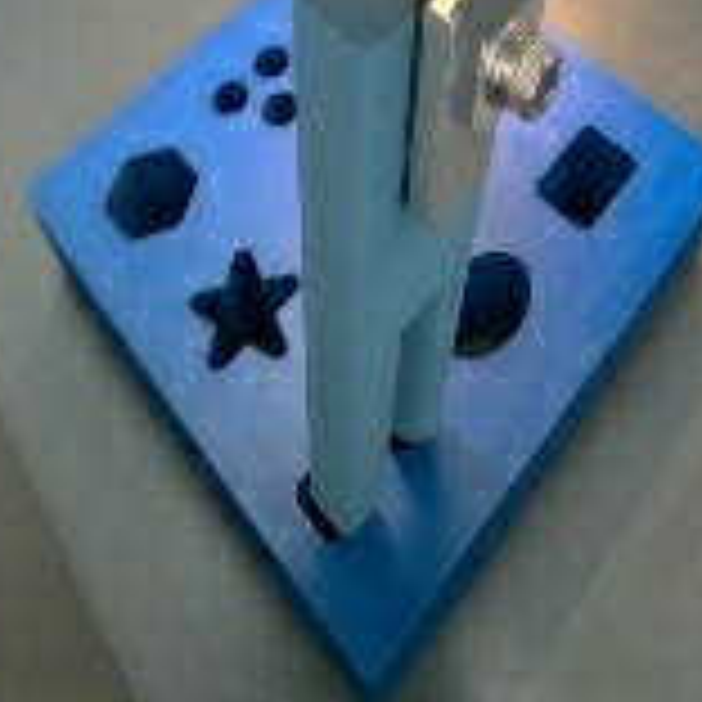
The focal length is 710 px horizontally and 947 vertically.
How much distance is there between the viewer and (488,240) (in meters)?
0.299

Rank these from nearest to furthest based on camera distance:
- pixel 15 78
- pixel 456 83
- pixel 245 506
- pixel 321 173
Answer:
pixel 456 83 → pixel 321 173 → pixel 245 506 → pixel 15 78

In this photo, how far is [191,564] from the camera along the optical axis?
302 millimetres

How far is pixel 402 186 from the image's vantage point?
14.0 centimetres

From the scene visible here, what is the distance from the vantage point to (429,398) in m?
0.231

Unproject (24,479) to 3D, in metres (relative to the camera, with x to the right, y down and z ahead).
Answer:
(-0.145, 0.043, 0.316)

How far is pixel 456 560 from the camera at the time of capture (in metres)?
0.247

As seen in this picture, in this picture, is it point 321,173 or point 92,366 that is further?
point 92,366

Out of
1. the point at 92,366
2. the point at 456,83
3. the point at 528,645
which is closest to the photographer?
the point at 456,83

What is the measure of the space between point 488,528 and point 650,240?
0.388 feet

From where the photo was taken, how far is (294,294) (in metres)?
0.293

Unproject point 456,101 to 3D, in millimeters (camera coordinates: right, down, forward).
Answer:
(18, -31, 116)

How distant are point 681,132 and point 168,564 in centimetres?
27.0

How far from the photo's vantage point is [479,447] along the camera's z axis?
0.263 m

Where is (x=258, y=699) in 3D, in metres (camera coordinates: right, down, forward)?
(-0.036, 0.101, 0.280)

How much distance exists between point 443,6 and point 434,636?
0.212m

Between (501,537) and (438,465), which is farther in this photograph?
(501,537)

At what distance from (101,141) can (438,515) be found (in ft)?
0.687

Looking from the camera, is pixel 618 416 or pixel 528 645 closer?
pixel 528 645

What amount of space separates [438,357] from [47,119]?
305 millimetres

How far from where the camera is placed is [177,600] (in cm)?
29.6

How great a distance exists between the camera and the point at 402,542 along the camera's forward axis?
0.821 feet

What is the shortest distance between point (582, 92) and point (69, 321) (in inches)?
10.48
